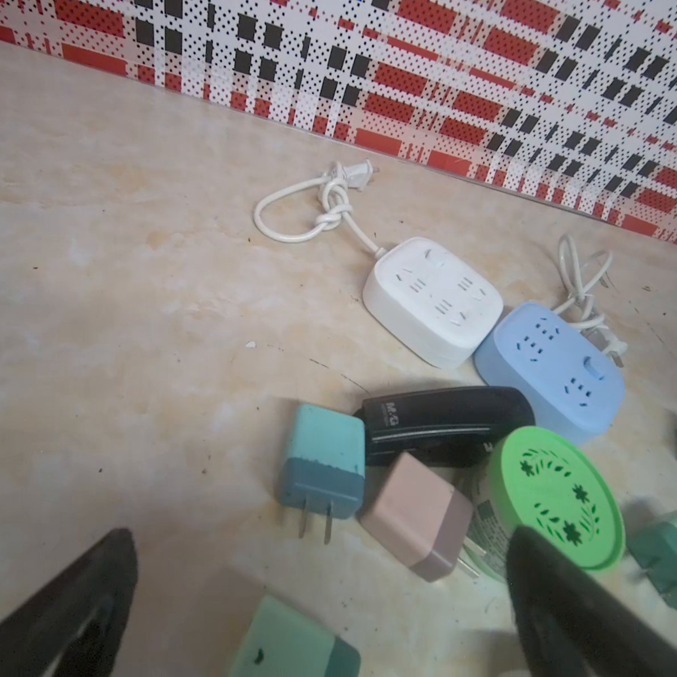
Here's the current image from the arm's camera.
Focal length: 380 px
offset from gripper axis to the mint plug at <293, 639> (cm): left: 1 / down: 7
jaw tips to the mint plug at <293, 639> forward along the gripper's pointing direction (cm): 2
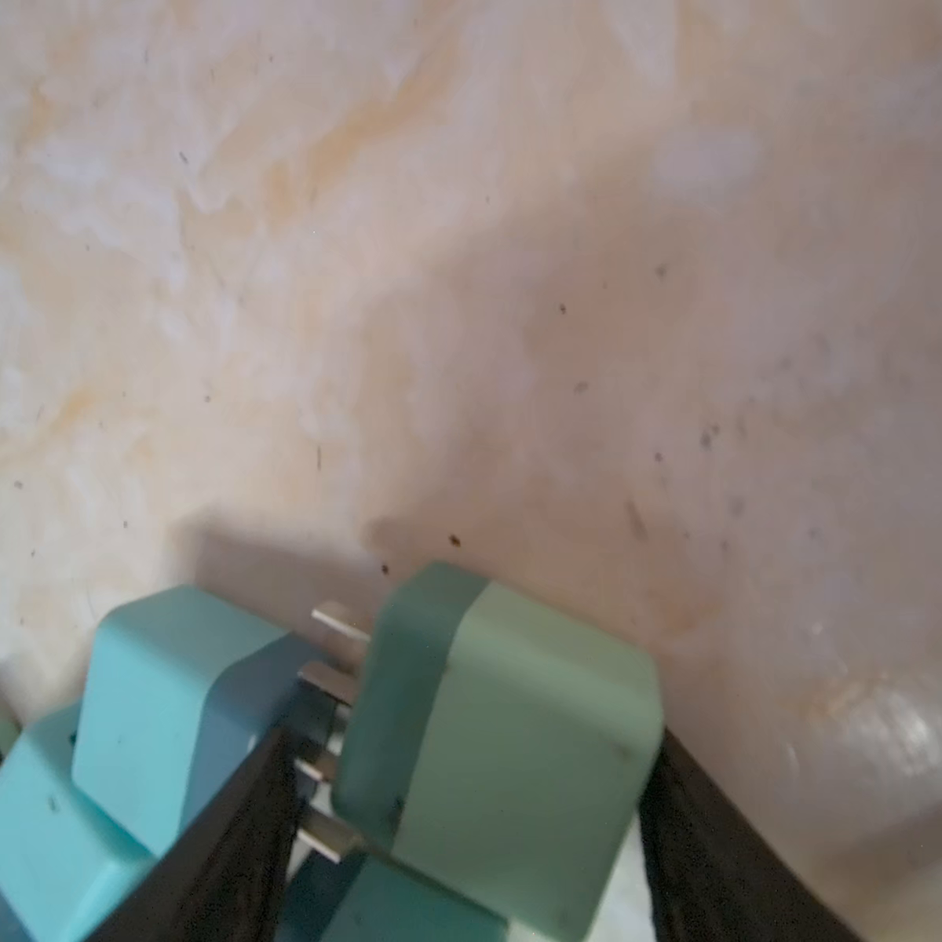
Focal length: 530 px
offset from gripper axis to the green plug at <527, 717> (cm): right: 1 / up: 2
